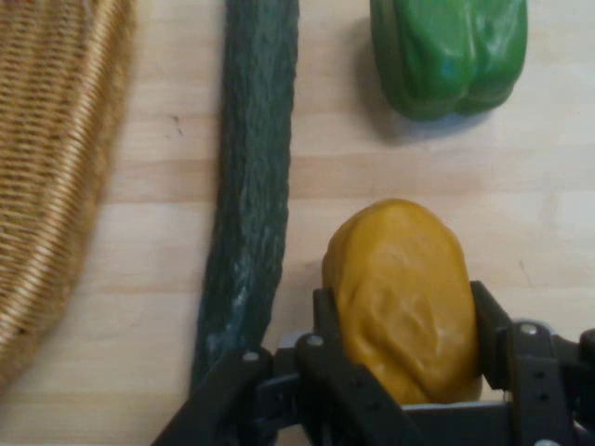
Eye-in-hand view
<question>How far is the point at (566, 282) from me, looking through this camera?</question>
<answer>10.5 inches</answer>
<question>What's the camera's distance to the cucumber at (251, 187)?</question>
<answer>10.2 inches</answer>
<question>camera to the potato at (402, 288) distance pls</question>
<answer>6.3 inches</answer>
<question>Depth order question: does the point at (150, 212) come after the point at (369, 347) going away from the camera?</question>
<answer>yes</answer>
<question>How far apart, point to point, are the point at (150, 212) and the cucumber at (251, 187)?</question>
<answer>2.6 inches</answer>
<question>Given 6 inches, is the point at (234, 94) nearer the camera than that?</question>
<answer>no</answer>
